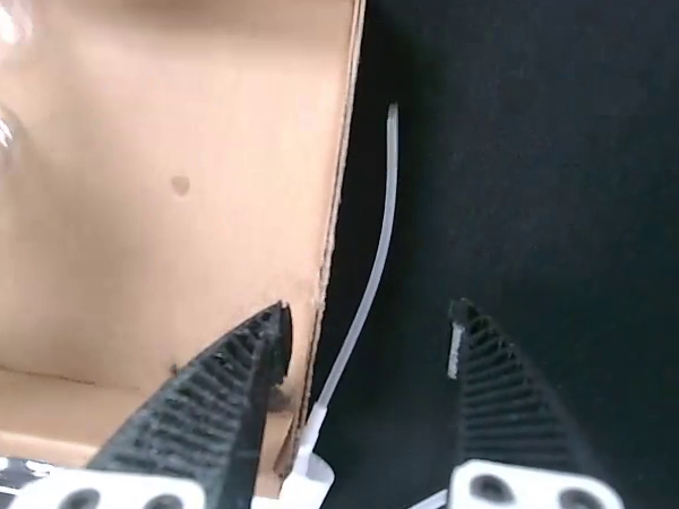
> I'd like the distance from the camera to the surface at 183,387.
about 10.1 centimetres
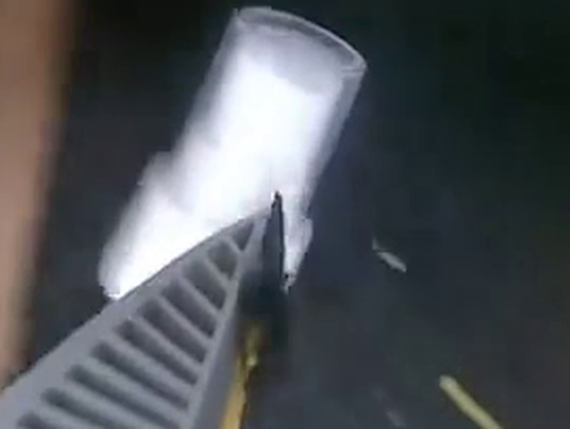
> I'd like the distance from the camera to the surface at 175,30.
about 14.0 centimetres
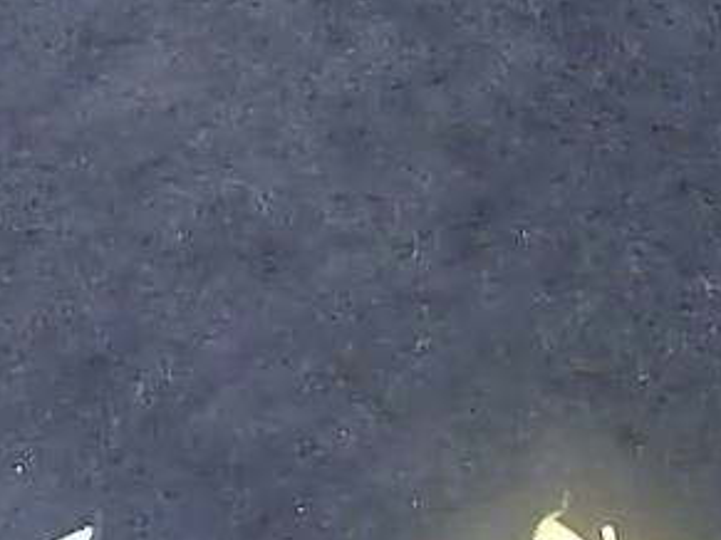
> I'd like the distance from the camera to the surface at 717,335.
about 22.7 centimetres
